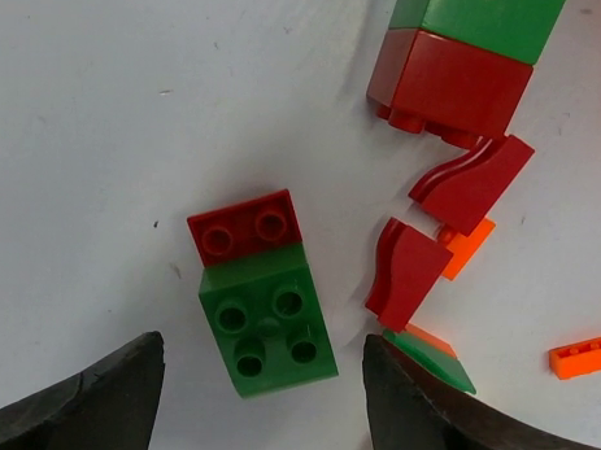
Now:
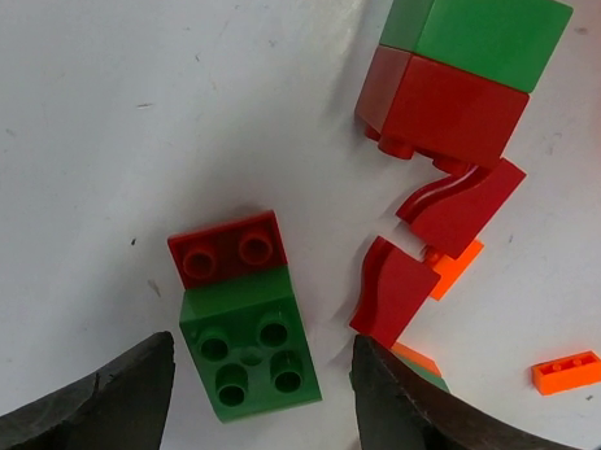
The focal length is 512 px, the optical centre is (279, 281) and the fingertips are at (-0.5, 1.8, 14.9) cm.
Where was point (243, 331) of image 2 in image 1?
[260, 301]
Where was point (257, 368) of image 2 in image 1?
[274, 339]
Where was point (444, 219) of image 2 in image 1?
[455, 197]
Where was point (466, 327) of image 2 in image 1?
[481, 309]
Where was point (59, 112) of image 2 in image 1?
[86, 99]
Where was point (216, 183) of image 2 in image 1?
[234, 166]
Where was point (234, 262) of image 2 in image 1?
[251, 238]
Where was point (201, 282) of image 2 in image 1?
[219, 258]
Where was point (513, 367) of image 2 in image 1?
[530, 351]
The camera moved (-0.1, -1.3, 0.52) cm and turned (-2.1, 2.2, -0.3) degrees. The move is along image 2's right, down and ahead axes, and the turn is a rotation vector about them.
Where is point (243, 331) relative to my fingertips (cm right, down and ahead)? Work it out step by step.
In image 1: (260, 301)
Lens distortion: small
Without the rotation = (260, 301) rotated by (2.1, -2.2, 0.3) degrees = (240, 282)
Shift in y = 282 − 331 = -49 px
Pixels from centre = 282 − 281 = 1 px
Depth = (focal length × move down − pixels from centre × move ahead) ÷ shift = (512 × (-1.3) − 1 × 0.52) ÷ (-49) = (-665.6 − 0.52) ÷ (-49) = -666.12 ÷ (-49) = 13.6 cm
Right of the camera = (x − centre x) × depth ÷ focal length = (243 − 279) × 13.6 ÷ 512 = -1.0 cm
Down from the camera = (y − centre y) × depth ÷ focal length = (331 − 281) × 13.6 ÷ 512 = 1.3 cm
From the fingertips = (right, down, depth) − fingertips = (-1.0, 1.3, 13.6) − (-0.5, 1.8, 14.9) = (-0.5, -0.5, -1.3) cm
Between the fingers? maybe
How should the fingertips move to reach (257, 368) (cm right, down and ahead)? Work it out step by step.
In image 1: (274, 339)
Lens distortion: small
Without the rotation = (274, 339) rotated by (2.1, -2.2, 0.3) degrees = (254, 320)
Shift in y = 320 − 368 = -48 px
Pixels from centre = 320 − 281 = 39 px
Depth = (focal length × move down − pixels from centre × move ahead) ÷ shift = (512 × (-1.3) − 39 × 0.52) ÷ (-48) = (-665.6 − 20.28) ÷ (-48) = -685.88 ÷ (-48) = 14.3 cm
Right of the camera = (x − centre x) × depth ÷ focal length = (257 − 279) × 14.3 ÷ 512 = -0.6 cm
Down from the camera = (y − centre y) × depth ÷ focal length = (368 − 281) × 14.3 ÷ 512 = 2.4 cm
From the fingertips = (right, down, depth) − fingertips = (-0.6, 2.4, 14.3) − (-0.5, 1.8, 14.9) = (-0.1, 0.6, -0.6) cm
Between the fingers? yes
